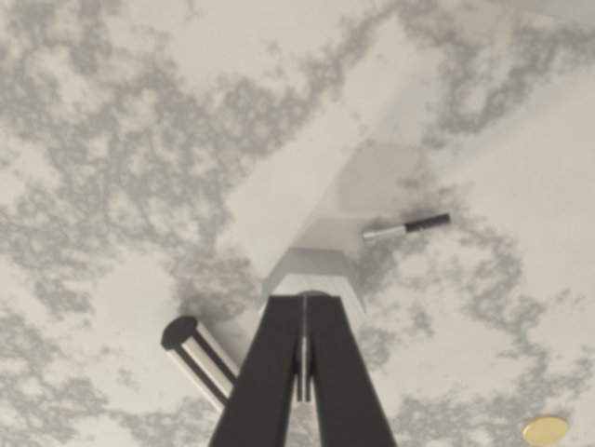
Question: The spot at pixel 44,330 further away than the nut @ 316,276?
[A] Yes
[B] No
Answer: [A] Yes

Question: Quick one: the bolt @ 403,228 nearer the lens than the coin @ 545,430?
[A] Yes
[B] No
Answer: [A] Yes

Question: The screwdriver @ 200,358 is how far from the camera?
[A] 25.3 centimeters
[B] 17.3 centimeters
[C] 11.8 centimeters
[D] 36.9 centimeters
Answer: [B] 17.3 centimeters

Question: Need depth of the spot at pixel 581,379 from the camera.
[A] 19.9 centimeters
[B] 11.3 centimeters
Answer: [A] 19.9 centimeters

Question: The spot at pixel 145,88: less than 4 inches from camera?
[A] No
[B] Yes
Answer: [A] No

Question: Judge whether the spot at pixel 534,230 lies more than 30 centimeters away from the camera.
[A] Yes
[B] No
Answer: [B] No

